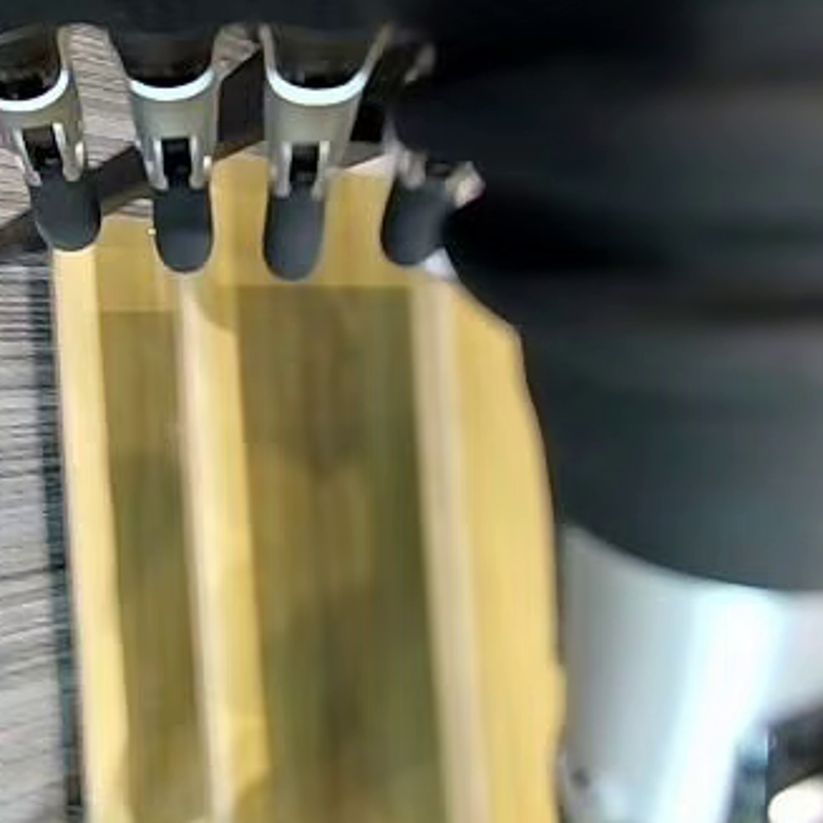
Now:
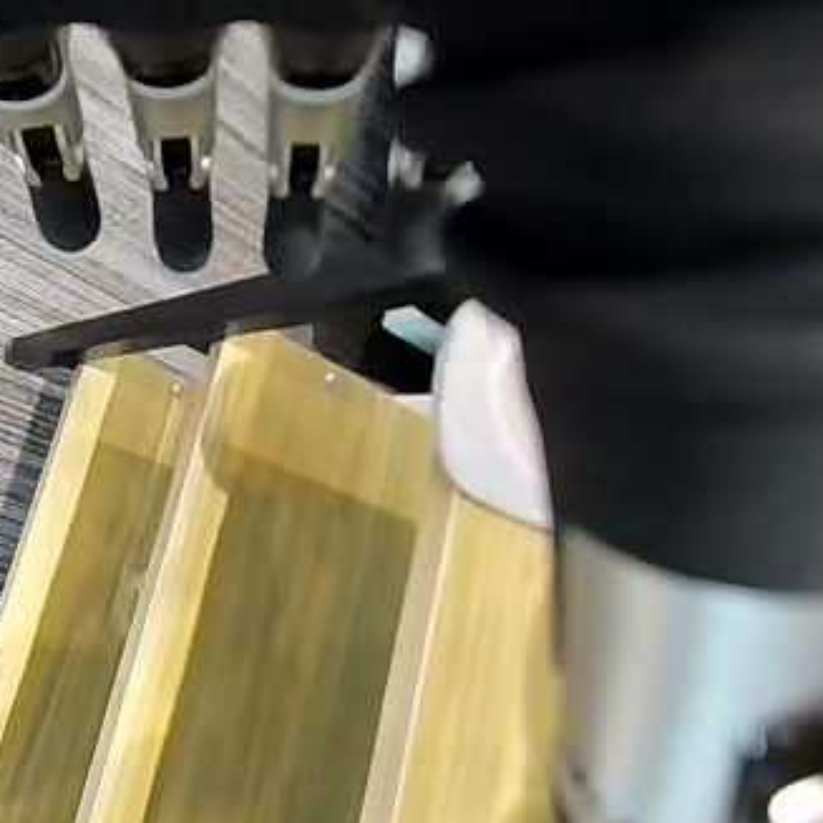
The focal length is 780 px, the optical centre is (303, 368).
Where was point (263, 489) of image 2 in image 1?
[266, 314]
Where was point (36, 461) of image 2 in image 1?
[48, 347]
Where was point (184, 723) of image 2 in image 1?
[264, 543]
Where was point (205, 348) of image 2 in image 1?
hidden
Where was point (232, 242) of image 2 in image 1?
hidden
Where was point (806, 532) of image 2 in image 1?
on the gripper
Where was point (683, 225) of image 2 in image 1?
on the gripper
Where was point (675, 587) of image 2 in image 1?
on the gripper
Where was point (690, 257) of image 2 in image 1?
on the gripper
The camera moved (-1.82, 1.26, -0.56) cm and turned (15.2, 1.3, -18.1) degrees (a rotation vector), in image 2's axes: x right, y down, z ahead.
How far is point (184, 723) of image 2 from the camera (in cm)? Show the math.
Match in image 1: (264, 543)
Lens distortion: small
With the camera's turn undone = (264, 543) rotated by (-15.2, -1.3, 18.1) degrees = (149, 750)
Shift in x = 149 - 184 = -35 px
Pixels from centre = 149 - 303 = -154 px
Depth = (focal length × move right - pixels from centre × move ahead) / shift = (780 × (-1.82) - (-154) × (-0.56)) / (-35) = (-1419.6 - 86.24) / (-35) = -1505.84 / (-35) = 43.0 cm
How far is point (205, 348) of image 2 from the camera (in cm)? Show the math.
Match in image 1: hidden, so can't triangulate
Estimated depth ≈ 47.2 cm
